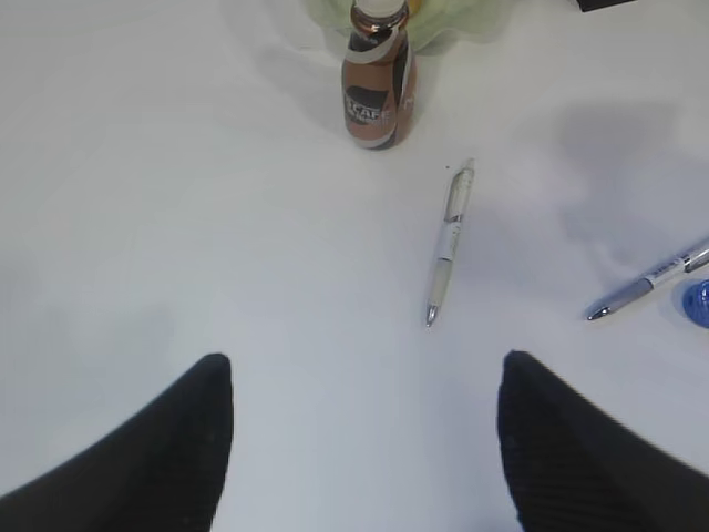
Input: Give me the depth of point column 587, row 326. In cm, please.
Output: Around 41.4 cm.
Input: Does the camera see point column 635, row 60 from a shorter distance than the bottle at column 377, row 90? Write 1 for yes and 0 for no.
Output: 0
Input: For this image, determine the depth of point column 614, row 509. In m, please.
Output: Around 0.070 m.
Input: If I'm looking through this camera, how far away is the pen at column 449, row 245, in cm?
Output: Around 42.9 cm.
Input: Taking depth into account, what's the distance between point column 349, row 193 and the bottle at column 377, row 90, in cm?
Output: Around 9.6 cm.
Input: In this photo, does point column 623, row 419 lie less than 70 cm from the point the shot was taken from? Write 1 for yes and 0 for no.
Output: 1
